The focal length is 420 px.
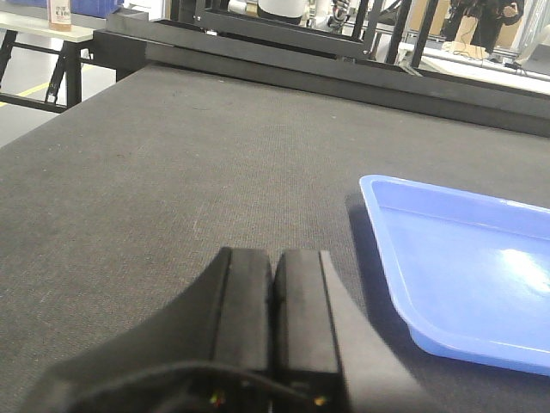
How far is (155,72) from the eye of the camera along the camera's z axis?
2.979ft

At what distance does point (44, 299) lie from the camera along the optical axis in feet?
0.917

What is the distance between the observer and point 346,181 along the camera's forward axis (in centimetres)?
54.8

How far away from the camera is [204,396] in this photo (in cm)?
6.6

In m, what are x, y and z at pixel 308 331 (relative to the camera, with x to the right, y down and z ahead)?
(0.008, 0.028, 0.082)

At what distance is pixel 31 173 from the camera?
43.1 centimetres

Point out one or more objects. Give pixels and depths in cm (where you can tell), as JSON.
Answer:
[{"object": "trestle table", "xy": [34, 35]}, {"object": "tray", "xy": [468, 275], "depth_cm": 40.2}]

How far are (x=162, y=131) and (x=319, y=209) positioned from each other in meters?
0.267

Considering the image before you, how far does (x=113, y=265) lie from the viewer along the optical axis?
0.321m

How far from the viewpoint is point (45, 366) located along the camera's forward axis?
9.34 inches

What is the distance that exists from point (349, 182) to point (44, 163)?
355 millimetres

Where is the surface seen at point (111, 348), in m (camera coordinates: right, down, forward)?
(-0.025, 0.026, 0.070)

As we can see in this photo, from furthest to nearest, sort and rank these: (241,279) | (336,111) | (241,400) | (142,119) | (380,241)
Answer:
(336,111) → (142,119) → (380,241) → (241,279) → (241,400)

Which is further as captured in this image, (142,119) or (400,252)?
(142,119)

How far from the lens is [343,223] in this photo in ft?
1.457

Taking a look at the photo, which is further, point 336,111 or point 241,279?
point 336,111

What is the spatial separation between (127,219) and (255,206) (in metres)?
0.131

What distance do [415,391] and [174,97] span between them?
2.446ft
